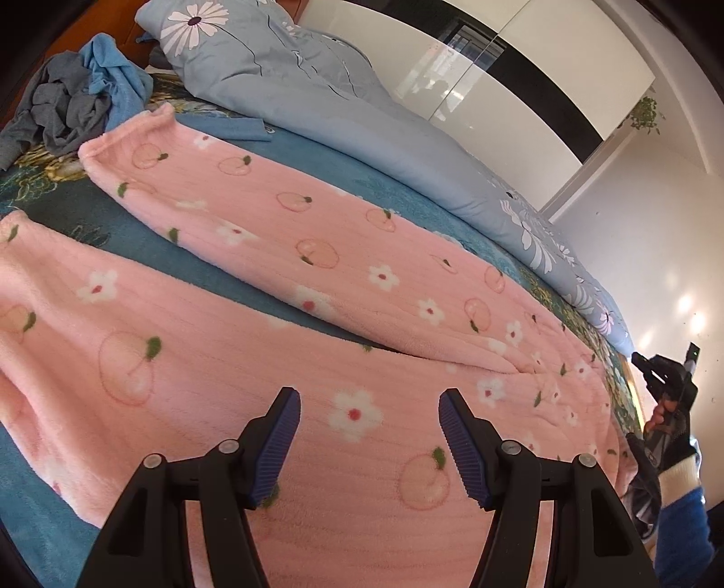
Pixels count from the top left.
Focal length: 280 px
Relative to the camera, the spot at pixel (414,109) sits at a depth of 1332 millimetres.
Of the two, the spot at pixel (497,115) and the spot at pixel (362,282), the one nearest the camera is the spot at pixel (362,282).
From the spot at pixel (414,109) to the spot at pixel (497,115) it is 536 millimetres.
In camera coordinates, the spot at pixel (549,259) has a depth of 577 millimetres.
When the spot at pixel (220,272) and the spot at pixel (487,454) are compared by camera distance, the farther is the spot at pixel (220,272).
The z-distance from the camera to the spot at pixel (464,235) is 485 millimetres.
